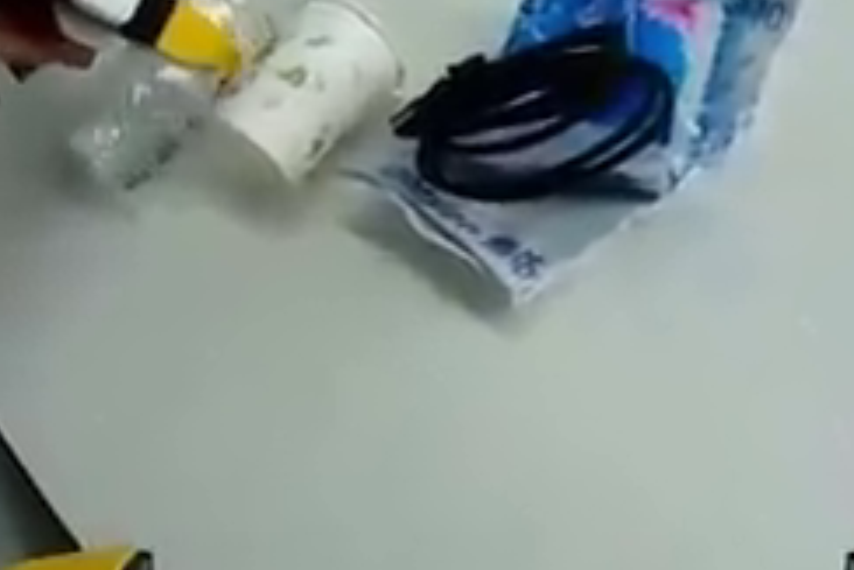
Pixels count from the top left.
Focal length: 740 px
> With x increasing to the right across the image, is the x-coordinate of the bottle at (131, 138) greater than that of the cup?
no
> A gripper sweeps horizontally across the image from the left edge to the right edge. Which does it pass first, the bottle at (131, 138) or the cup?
the bottle
